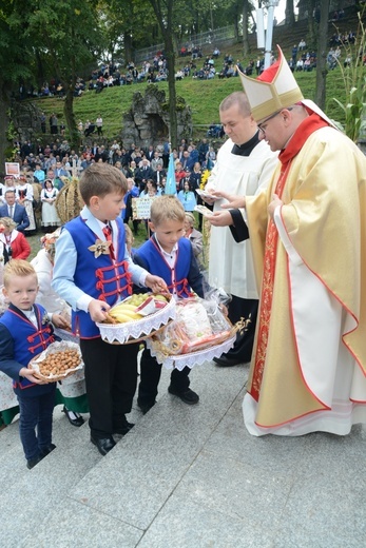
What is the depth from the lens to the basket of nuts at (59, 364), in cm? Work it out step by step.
Opposite edges: (34, 374), (80, 349)
Physical size across the view ~ 34.1 cm
Apparent size = sqrt((80 - 34)**2 + (374 - 349)**2) = 52 px
Focal length ~ 450 px
Distance = focal length * physical size / apparent size = 450 * 34.1 / 52 = 295.1 cm
